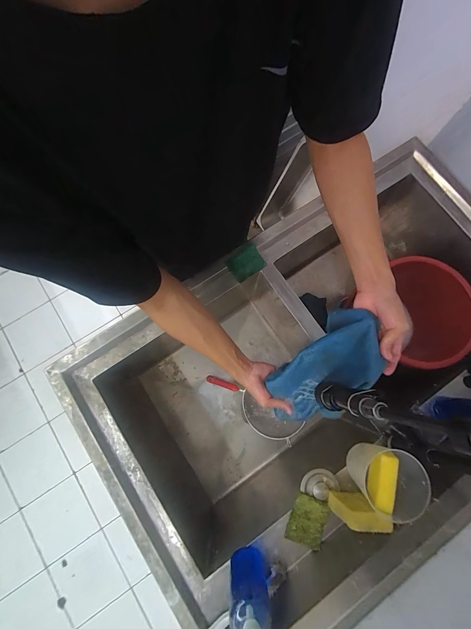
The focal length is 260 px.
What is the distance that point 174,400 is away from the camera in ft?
2.965

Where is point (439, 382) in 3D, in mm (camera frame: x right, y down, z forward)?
(520, 173, 667)

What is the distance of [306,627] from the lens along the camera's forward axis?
447mm

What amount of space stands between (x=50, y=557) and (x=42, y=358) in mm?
978

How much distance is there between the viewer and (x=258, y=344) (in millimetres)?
949

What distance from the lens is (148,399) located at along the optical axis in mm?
891

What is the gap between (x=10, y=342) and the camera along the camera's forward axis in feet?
4.753

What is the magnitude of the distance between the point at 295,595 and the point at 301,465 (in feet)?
0.988

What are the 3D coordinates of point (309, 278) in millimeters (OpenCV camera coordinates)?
(291, -140, 1023)

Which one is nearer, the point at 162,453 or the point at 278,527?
the point at 278,527

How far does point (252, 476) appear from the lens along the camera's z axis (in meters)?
0.861

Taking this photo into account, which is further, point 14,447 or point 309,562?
point 14,447

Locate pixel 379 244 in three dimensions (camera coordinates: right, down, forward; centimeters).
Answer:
(23.1, -11.3, 42.0)

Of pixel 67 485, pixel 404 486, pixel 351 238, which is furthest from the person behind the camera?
pixel 67 485

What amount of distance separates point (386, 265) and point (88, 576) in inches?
71.83

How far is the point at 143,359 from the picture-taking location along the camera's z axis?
0.911 m

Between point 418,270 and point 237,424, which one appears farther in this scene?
point 237,424

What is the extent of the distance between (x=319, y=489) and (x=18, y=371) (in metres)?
1.619

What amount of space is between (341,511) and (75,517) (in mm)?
1431

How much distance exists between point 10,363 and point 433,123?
207.4cm

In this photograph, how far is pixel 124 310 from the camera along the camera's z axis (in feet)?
4.890

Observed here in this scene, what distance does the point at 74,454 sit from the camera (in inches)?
54.71

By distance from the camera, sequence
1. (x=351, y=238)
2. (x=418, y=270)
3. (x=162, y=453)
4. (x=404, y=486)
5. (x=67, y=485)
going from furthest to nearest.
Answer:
(x=67, y=485)
(x=162, y=453)
(x=418, y=270)
(x=404, y=486)
(x=351, y=238)
